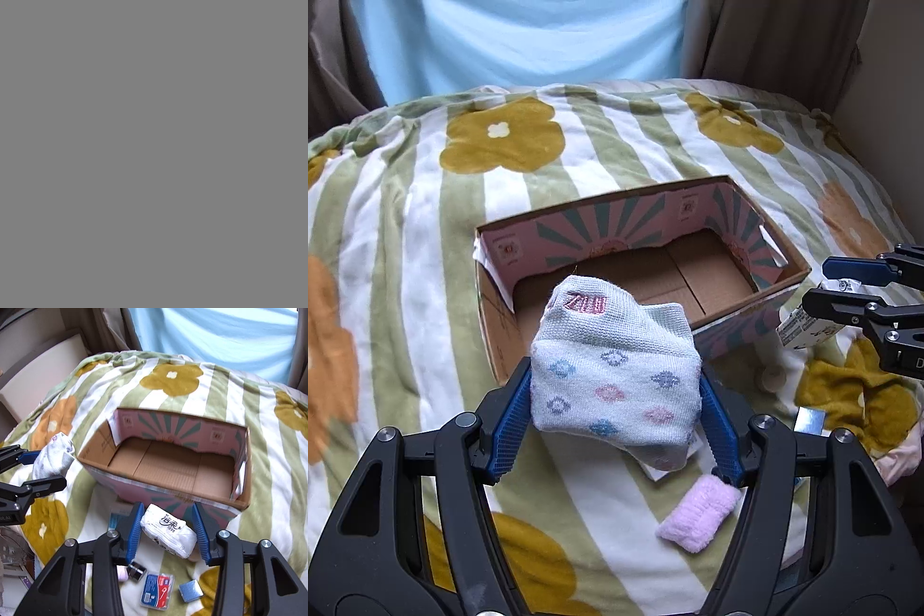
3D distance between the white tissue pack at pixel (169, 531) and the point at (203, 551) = 1.3 in
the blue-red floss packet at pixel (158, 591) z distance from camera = 6.9 in
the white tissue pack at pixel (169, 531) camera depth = 3.8 in
